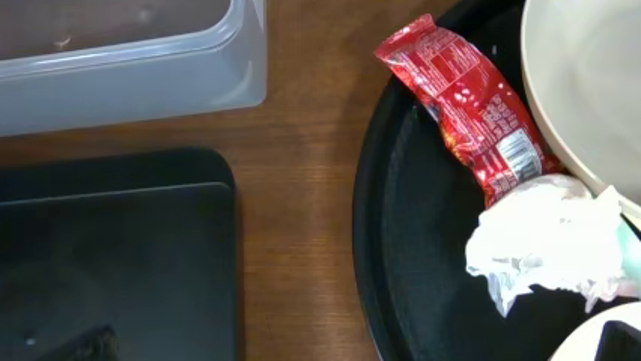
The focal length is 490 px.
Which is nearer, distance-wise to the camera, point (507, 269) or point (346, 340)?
point (507, 269)

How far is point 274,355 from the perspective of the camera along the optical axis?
27.4 cm

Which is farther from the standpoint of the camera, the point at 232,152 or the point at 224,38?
the point at 232,152

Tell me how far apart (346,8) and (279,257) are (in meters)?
0.174

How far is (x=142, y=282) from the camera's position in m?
0.294

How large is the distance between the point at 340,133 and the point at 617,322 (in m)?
0.231

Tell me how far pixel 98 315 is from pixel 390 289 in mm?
168

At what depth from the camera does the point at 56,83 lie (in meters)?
0.254

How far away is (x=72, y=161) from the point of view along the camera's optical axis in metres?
0.318

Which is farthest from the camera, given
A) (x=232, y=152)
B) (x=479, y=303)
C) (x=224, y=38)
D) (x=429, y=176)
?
(x=232, y=152)

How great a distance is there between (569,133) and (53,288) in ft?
1.030

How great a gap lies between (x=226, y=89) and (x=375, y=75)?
95 mm

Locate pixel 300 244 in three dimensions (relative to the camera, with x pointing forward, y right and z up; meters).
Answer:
(0.290, -0.011, -0.037)

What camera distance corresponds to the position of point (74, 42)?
35.4 centimetres

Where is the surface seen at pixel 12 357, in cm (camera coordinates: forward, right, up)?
(29.3, -17.5, -10.1)

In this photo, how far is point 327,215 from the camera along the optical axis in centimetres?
29.2

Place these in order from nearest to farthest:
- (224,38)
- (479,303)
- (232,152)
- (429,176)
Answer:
(224,38), (479,303), (429,176), (232,152)

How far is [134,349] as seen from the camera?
0.284m

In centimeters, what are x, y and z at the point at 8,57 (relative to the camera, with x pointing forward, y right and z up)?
(35.8, -21.7, 8.6)

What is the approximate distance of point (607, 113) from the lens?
28.0 cm

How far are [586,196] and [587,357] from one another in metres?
0.079

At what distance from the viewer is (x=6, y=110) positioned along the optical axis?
0.286m

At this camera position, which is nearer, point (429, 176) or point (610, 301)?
point (610, 301)
